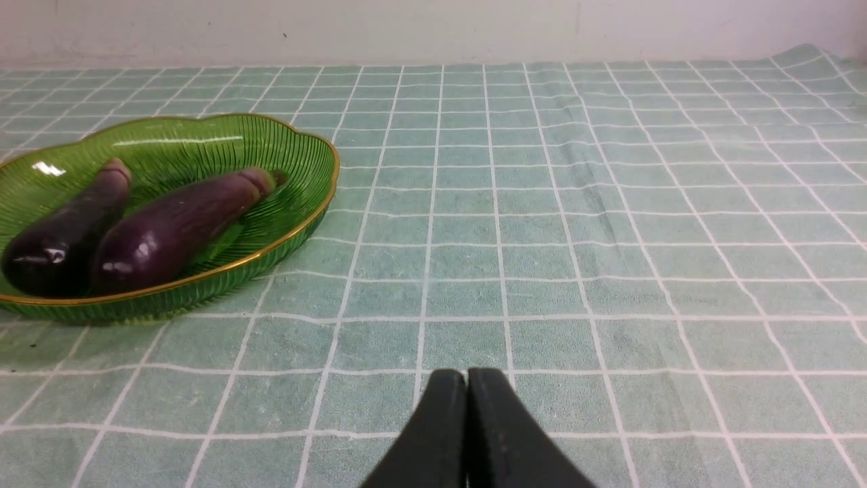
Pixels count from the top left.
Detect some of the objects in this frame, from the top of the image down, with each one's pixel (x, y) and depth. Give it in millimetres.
1. green bowl: [162, 154]; 502 mm
2. purple eggplant: [152, 245]; 353 mm
3. purple eggplant: [51, 257]; 347 mm

